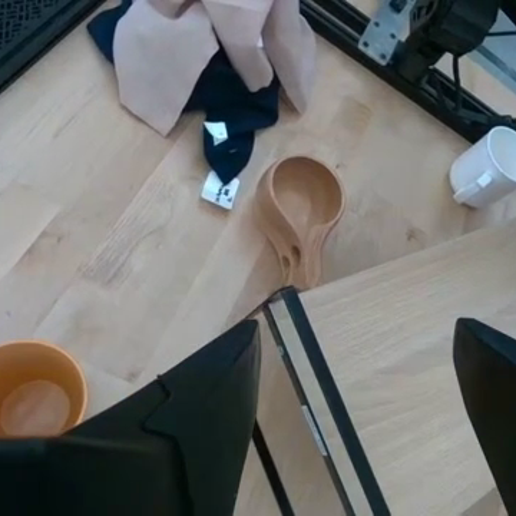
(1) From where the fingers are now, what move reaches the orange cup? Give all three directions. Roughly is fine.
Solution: 252 mm left; 168 mm down; 212 mm forward
